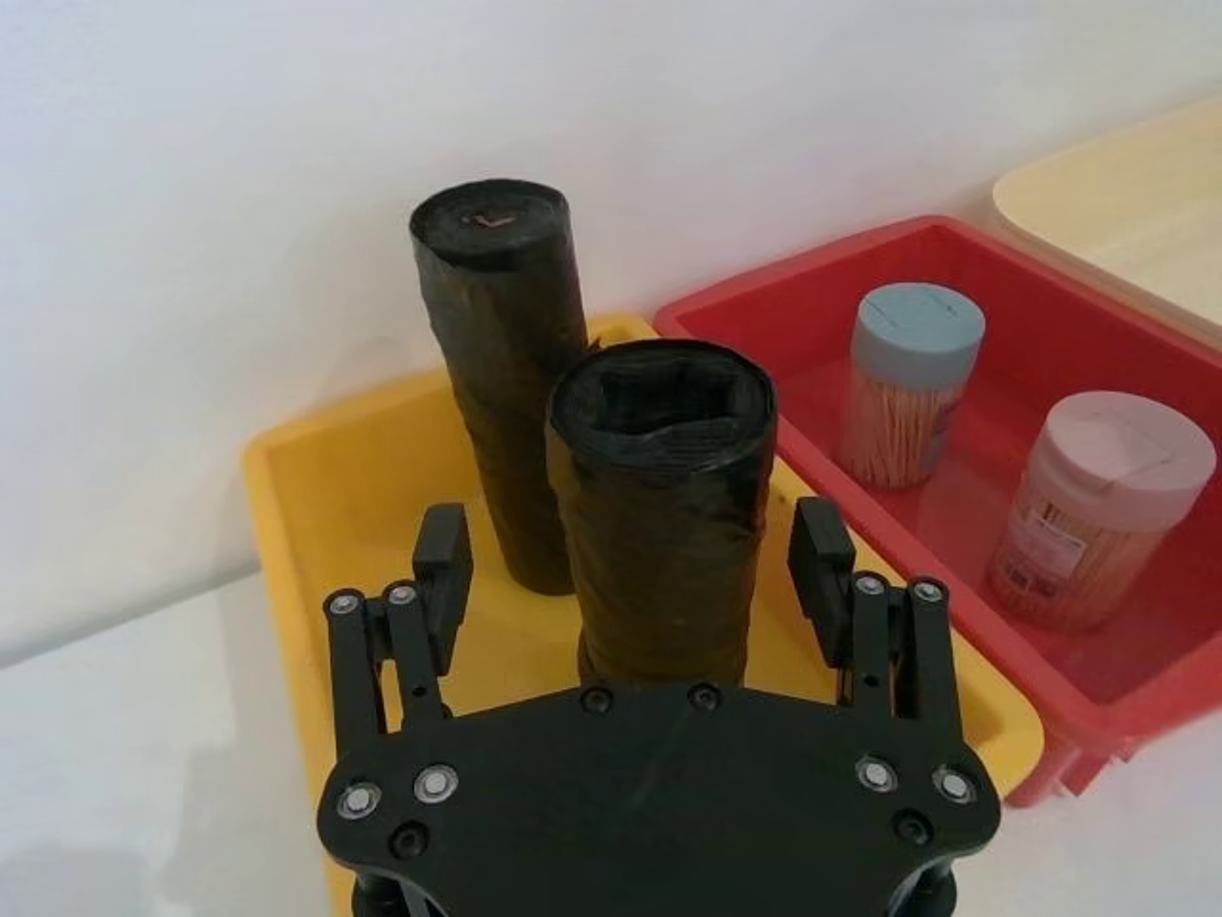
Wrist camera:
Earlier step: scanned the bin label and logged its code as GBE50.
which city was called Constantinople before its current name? Istanbul was formerly called Constantinople.
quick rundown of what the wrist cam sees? A black two-fingered gripper is open around one of two black plastic rolls standing in a yellow tray. Next to it is a red tray with two clear containers of toothpicks, one with a blue-grey lid and one with a pink lid. The trays sit on a white surface against a white wall, with a pale wooden-looking piece at the right edge.
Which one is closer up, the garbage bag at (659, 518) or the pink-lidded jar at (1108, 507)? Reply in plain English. Of the garbage bag at (659, 518) and the pink-lidded jar at (1108, 507), the camera is closer to the garbage bag.
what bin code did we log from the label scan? The logged bin code was GBE50.
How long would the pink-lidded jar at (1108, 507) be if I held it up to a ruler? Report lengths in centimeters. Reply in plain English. Along its longest axis, the pink-lidded jar at (1108, 507) measures 9.2 centimeters.
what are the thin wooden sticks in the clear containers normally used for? They look like toothpicks, normally used for cleaning between teeth or spearing small bits of food.
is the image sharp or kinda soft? It's a bit soft and grainy, but the main objects are still easy to make out.
